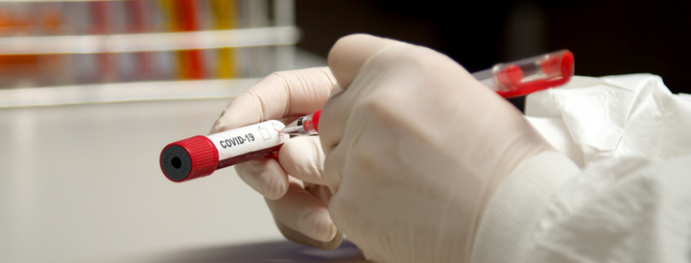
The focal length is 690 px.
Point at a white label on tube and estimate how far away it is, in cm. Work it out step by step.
Pixel: (249, 138)
Endpoints: (215, 145), (288, 134)
Span in pixels = sqrt((288 - 215)**2 + (145 - 134)**2) = 74 px
Physical span ~ 3.6 cm
Distance from the camera = focal length * physical span / span in pixels = 690 * 3.6 / 74 = 33.6 cm
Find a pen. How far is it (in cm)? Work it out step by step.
Pixel: (491, 79)
Endpoints: (281, 131), (572, 64)
Span in pixels = sqrt((572 - 281)**2 + (131 - 64)**2) = 299 px
Physical span ~ 13.1 cm
Distance from the camera = focal length * physical span / span in pixels = 690 * 13.1 / 299 = 30.2 cm
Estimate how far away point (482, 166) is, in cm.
24.1
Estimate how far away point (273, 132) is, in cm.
35.1
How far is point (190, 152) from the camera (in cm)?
31.4
